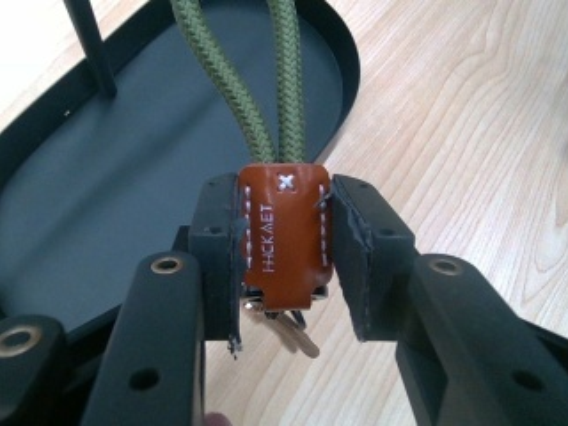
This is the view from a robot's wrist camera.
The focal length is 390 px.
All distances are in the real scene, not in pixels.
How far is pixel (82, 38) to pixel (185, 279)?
Best guess: 19.5 centimetres.
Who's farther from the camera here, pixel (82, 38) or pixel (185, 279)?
Pixel (82, 38), it's more distant.
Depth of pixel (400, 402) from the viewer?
Depth: 25.2 centimetres.
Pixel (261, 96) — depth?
Around 28.5 centimetres.
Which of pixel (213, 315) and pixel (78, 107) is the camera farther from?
Pixel (78, 107) is farther.
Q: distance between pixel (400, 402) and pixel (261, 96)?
About 23.0 centimetres apart.
